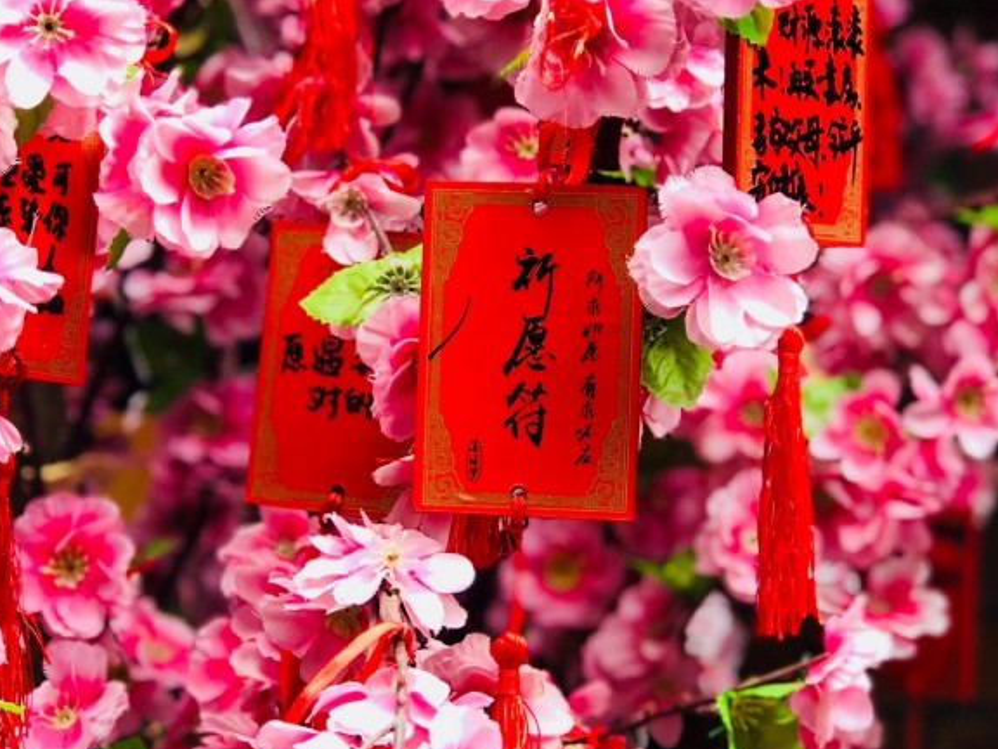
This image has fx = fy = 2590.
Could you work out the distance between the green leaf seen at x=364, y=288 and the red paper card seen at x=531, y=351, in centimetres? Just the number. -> 6.7
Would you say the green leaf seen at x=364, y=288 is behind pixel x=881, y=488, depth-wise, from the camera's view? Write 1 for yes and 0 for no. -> 0
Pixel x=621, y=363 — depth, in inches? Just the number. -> 30.3
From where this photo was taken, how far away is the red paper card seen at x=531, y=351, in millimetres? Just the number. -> 773
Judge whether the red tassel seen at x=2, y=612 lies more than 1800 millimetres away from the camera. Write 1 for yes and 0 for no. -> 0
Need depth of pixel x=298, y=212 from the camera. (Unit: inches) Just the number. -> 34.5
